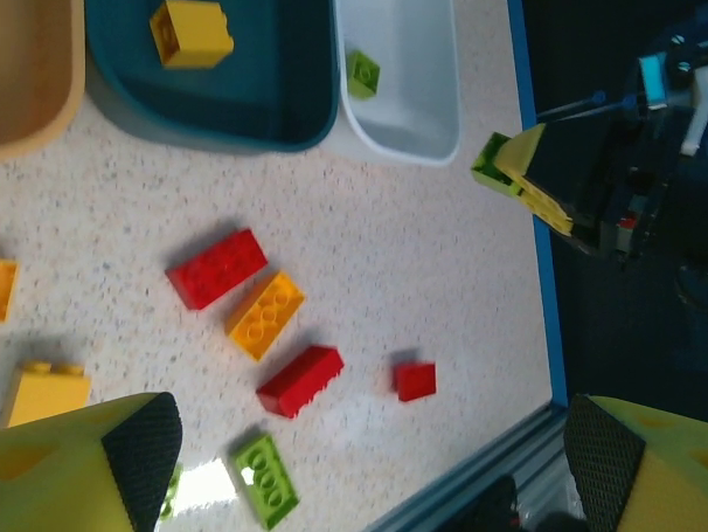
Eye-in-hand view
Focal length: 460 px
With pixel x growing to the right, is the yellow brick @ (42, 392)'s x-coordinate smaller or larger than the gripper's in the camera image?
smaller
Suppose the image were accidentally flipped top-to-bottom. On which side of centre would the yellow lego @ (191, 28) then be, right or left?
left
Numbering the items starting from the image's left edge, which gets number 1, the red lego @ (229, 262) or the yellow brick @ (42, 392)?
the yellow brick
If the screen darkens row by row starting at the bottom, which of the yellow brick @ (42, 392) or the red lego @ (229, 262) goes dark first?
the yellow brick
